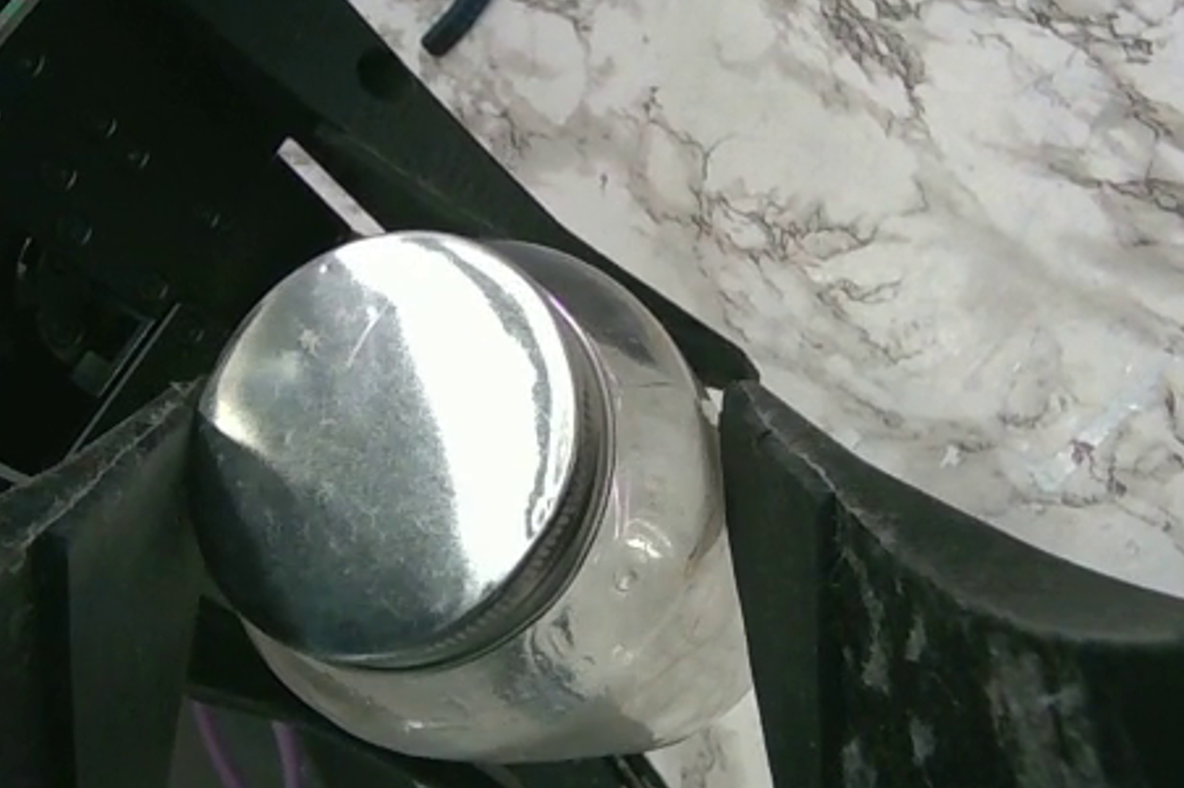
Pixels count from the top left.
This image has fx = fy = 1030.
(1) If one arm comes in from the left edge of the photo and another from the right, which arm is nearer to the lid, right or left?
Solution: left
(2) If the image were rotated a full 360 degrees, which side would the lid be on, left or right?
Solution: left
